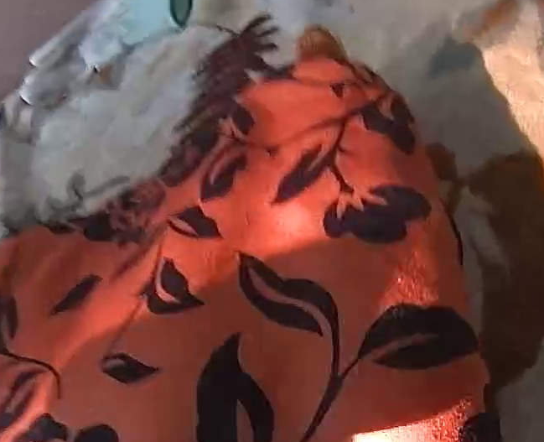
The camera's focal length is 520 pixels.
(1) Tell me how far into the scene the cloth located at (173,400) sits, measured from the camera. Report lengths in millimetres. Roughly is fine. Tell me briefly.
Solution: I'd say 128 mm.
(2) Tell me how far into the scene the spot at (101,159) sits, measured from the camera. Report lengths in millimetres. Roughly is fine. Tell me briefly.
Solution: I'd say 317 mm.
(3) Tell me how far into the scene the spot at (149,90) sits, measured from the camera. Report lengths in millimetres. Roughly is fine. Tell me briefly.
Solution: I'd say 339 mm.
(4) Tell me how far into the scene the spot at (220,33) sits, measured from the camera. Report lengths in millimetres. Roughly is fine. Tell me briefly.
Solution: I'd say 337 mm.
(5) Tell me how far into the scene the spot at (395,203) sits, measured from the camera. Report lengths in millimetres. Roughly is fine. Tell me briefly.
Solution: I'd say 138 mm.
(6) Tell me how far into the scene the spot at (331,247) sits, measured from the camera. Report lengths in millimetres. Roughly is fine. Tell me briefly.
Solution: I'd say 135 mm.
